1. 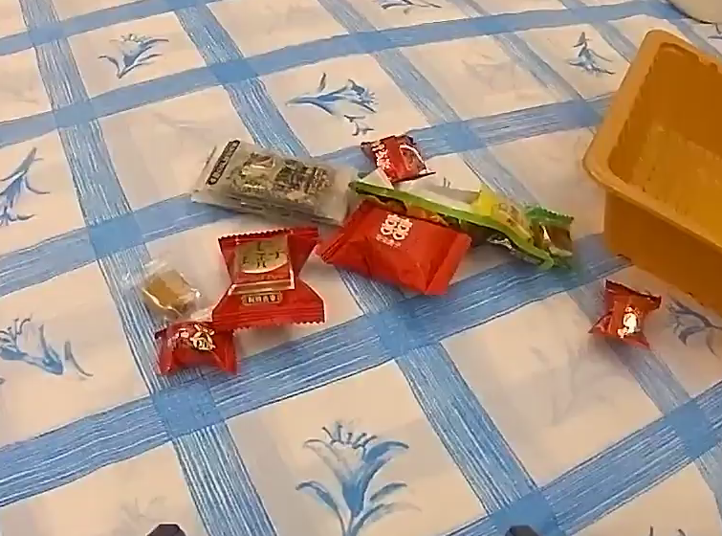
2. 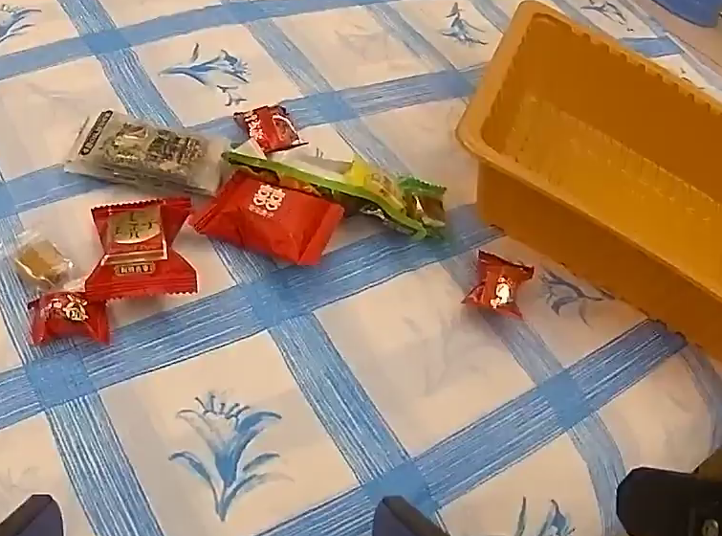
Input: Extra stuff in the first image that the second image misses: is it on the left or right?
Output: Left.
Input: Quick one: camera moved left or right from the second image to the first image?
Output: Left.
